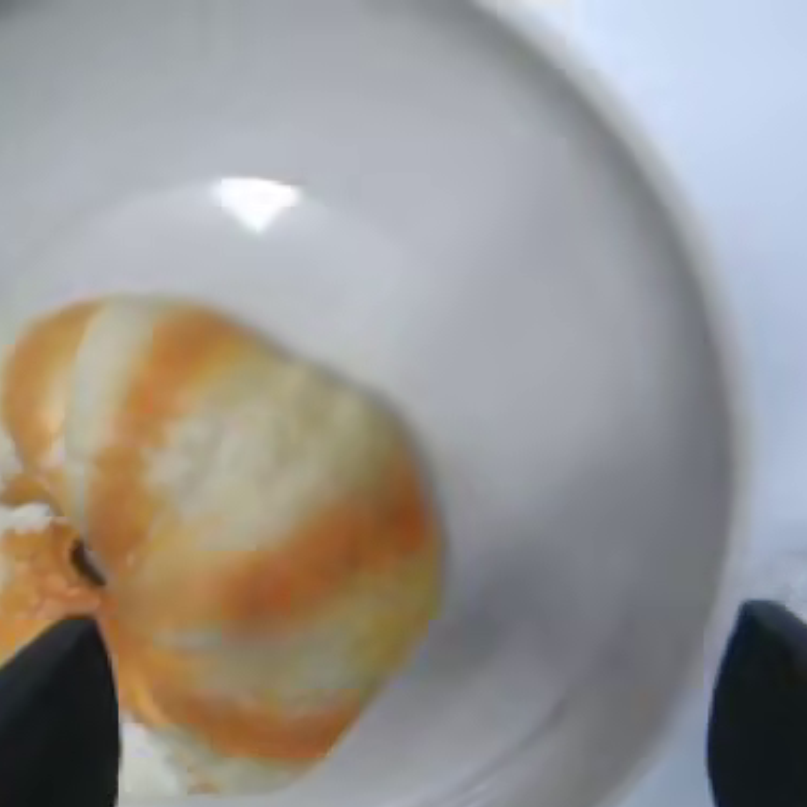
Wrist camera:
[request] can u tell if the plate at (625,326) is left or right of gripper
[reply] right
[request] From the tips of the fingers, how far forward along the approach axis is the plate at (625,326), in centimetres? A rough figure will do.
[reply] 11
